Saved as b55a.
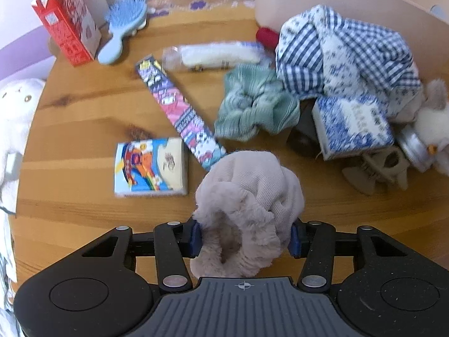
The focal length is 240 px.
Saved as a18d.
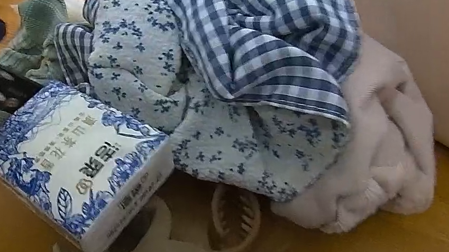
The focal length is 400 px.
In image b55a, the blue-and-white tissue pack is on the right.
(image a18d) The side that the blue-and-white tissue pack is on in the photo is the left.
